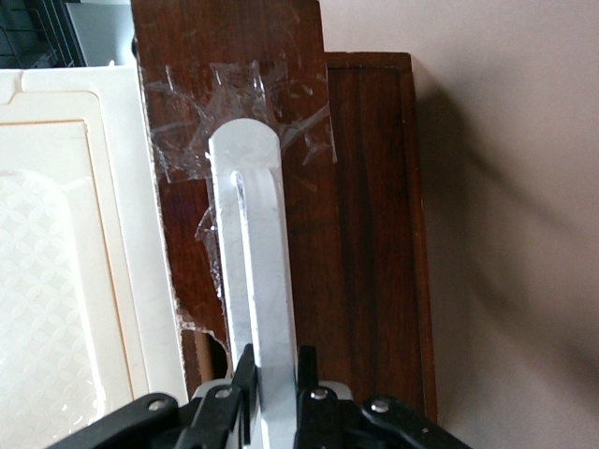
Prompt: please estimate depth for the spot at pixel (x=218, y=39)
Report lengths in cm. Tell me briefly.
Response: Around 15.3 cm.

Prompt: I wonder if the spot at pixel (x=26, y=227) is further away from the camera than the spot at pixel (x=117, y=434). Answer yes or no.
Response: Yes

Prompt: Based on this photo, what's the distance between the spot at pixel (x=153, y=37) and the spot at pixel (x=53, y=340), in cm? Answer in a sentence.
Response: That's roughly 23.6 cm.

